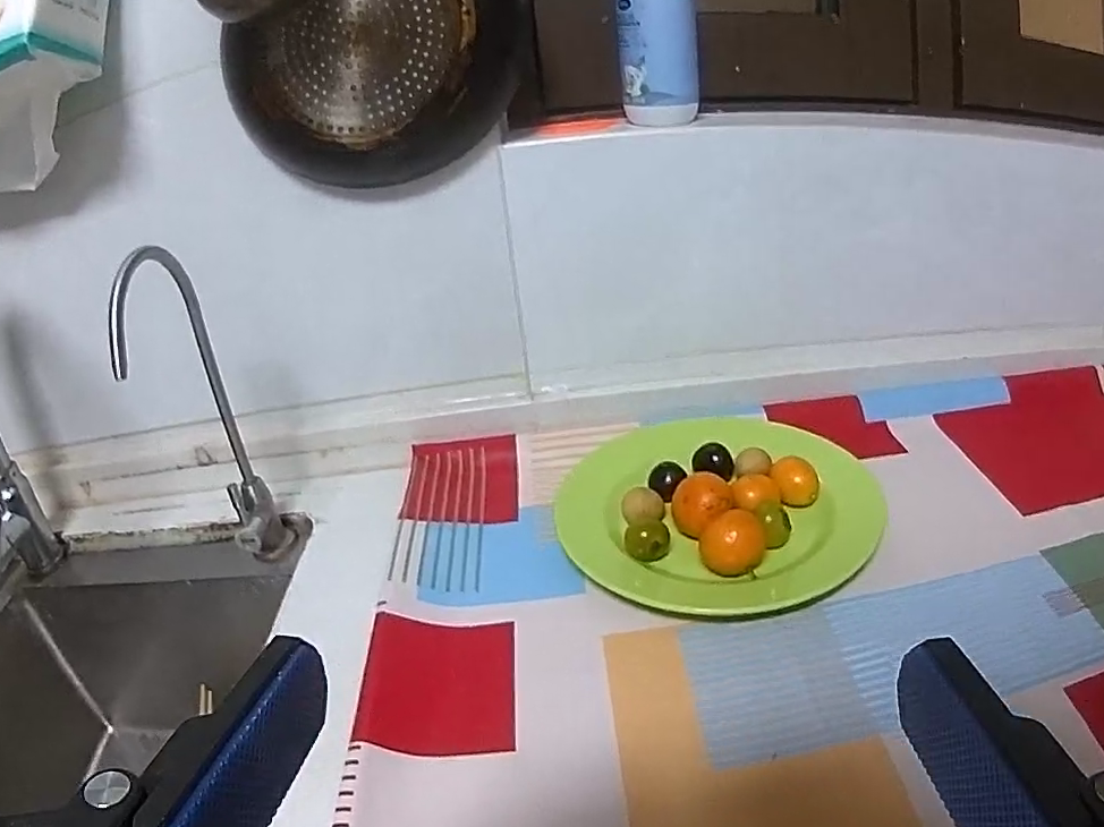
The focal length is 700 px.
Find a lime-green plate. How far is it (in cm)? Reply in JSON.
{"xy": [830, 583], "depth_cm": 37.7}
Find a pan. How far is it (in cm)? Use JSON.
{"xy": [373, 39], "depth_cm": 38.1}
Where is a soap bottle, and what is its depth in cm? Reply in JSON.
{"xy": [656, 17], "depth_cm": 43.4}
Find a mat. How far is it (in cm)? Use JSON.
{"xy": [736, 789], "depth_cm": 28.8}
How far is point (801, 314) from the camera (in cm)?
55.8
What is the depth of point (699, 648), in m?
0.369
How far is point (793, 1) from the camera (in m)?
0.500
